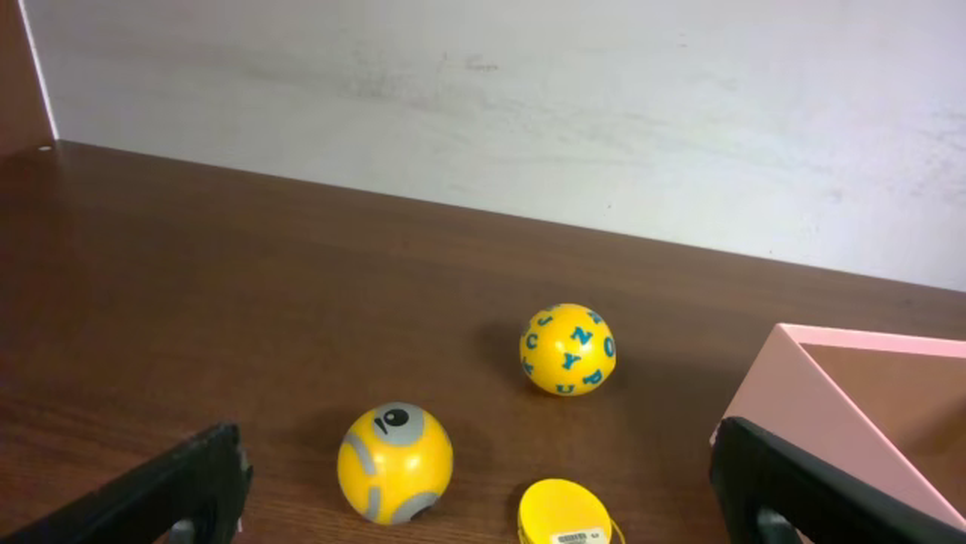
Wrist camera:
If you scanned the image starting at its left edge, which would you reach last, the lettered ball at pixel 568,349 or the yellow ball at pixel 397,448?
The lettered ball

If a robot told to pick up whichever of the lettered ball at pixel 568,349 or the yellow ball at pixel 397,448 is on the left grabbed the wrong one, which did it grab?
The lettered ball

Does a band rising from the image's bottom edge touch the yellow ball at pixel 397,448 before it touches the lettered ball at pixel 568,349?
Yes

